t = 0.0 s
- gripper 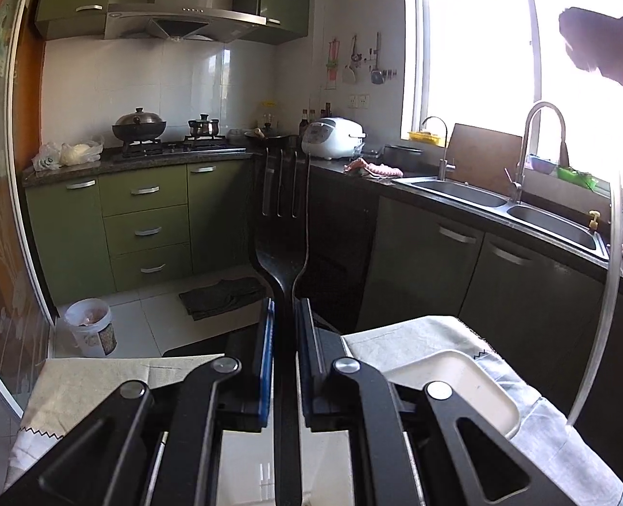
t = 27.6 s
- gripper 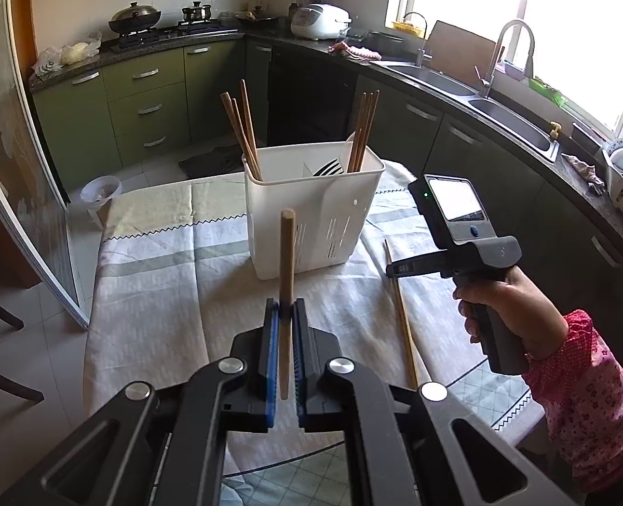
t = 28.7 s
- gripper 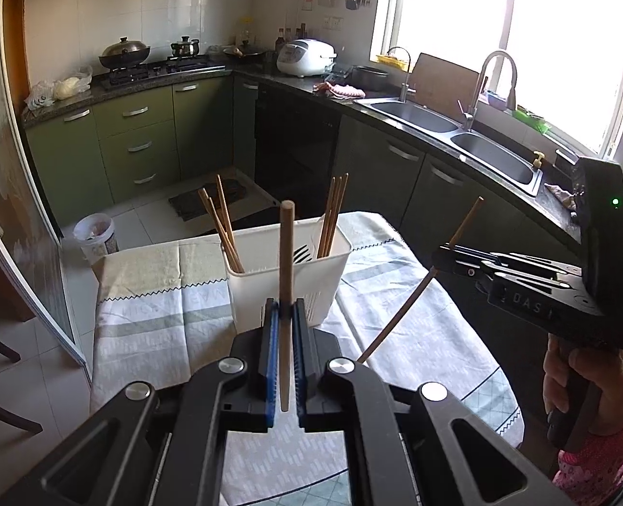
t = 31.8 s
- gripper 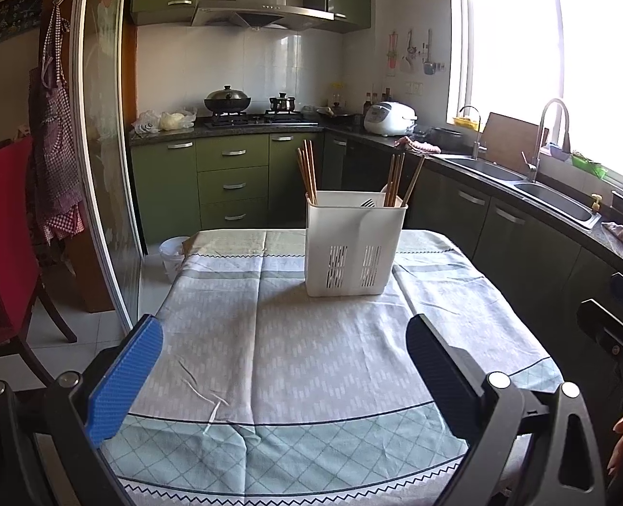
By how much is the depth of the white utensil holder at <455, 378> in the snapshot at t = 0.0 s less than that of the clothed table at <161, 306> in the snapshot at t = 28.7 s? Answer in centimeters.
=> 10.8cm
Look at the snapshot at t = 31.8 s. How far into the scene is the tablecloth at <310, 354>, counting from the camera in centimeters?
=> 37.1cm
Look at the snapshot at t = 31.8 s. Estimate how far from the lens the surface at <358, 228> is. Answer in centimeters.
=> 41.3cm
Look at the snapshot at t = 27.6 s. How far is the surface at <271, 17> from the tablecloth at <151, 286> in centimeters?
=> 193.0cm
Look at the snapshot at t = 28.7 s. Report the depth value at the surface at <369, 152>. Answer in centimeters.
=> 110.3cm
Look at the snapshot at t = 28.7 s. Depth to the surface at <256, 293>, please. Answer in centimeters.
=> 32.3cm
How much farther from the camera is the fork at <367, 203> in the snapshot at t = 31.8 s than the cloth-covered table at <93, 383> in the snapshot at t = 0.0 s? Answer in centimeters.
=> 17.1cm
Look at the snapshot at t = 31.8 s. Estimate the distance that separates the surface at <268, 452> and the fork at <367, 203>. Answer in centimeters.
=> 33.9cm
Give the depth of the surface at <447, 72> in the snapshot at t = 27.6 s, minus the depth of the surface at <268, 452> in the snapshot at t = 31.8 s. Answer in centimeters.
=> 89.1cm
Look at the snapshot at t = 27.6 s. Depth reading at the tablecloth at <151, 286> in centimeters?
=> 34.3cm
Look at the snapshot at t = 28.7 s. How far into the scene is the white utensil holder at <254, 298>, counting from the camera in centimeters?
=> 33.0cm
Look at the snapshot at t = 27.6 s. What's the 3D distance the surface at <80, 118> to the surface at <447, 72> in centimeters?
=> 188.6cm
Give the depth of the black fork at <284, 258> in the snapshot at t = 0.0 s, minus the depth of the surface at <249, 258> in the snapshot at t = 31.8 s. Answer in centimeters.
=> -42.8cm
